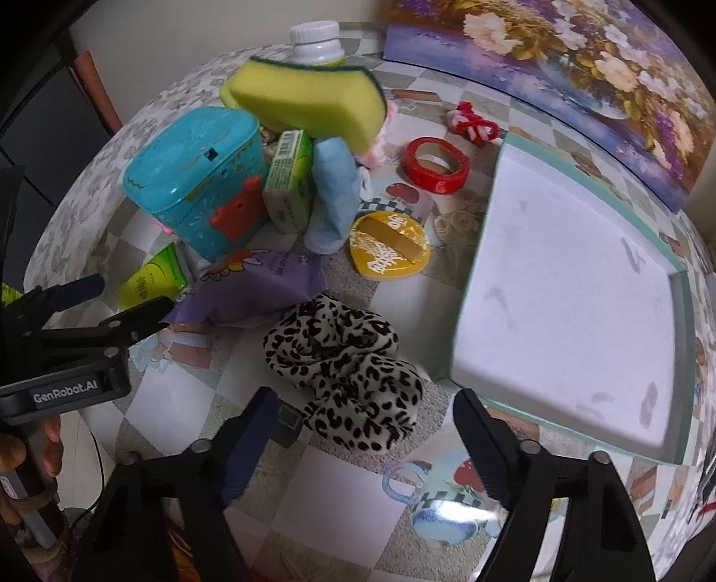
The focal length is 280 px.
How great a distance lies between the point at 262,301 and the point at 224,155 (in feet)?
0.267

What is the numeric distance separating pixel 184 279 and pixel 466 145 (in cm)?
26.7

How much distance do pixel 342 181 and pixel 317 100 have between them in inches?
1.98

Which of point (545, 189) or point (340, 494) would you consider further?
point (545, 189)

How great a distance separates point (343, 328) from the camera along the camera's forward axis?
5.39 inches

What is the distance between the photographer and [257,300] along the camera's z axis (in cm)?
13.7

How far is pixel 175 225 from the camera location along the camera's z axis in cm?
11.8

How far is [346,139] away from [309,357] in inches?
5.13

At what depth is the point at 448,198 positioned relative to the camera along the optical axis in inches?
7.65

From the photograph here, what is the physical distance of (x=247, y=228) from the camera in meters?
0.168

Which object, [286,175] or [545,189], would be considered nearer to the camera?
[286,175]

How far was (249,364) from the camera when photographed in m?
0.155

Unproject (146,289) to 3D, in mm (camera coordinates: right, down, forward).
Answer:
(-150, -18, 146)

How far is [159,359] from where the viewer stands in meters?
0.156

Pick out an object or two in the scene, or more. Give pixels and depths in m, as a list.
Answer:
- yellow sponge [309,98]: 0.112 m
- leopard-print scrunchie [344,371]: 0.123 m
- green box [288,178]: 0.143 m
- yellow disc [389,250]: 0.160 m
- white tray [568,286]: 0.167 m
- blue cloth [333,192]: 0.131 m

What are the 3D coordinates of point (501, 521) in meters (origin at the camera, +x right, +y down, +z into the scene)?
(0.088, 0.131, 0.122)

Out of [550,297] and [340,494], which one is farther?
[550,297]

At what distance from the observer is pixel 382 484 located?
0.134 m
